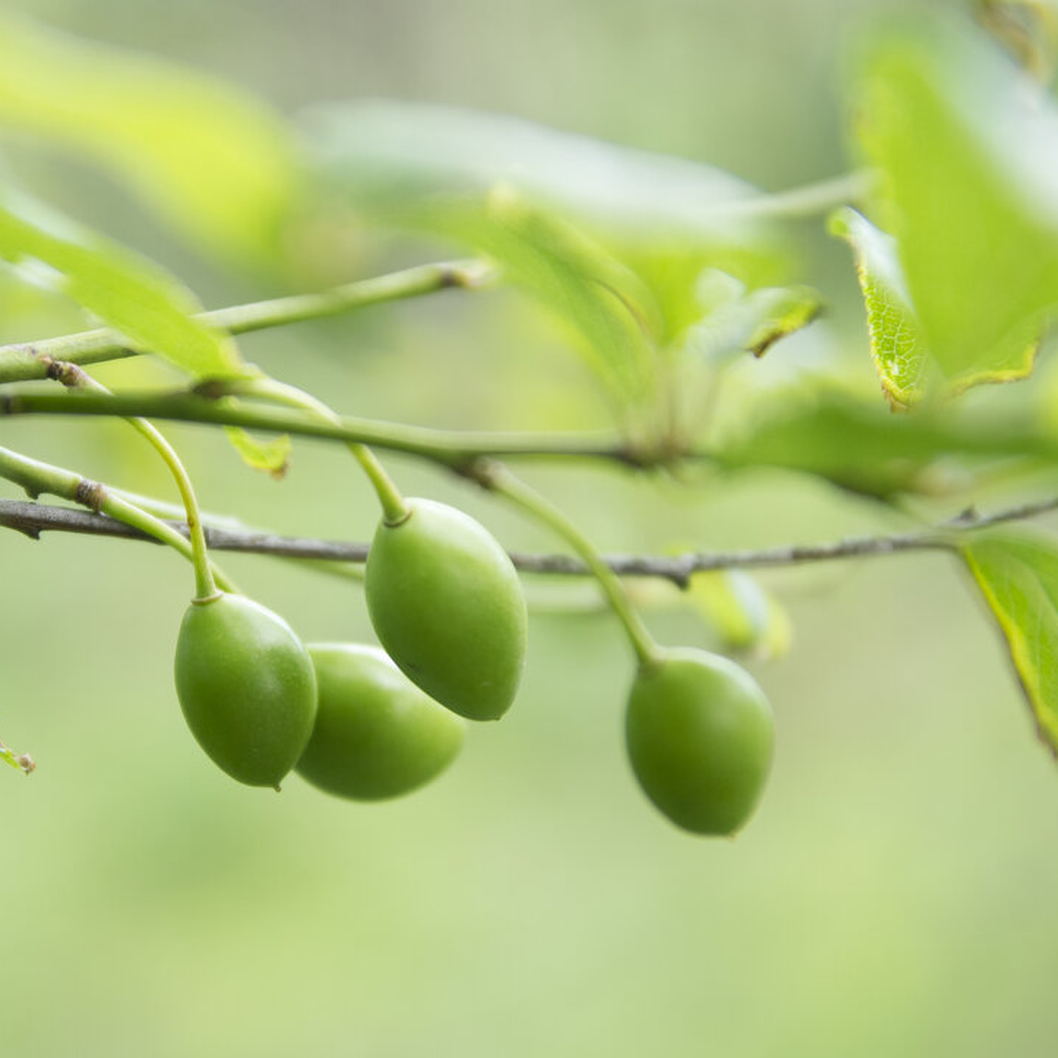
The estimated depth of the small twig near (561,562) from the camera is 207 mm.
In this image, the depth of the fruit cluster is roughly 186 mm.
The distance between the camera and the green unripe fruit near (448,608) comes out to 183 mm.
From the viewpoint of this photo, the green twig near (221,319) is 189 mm away.
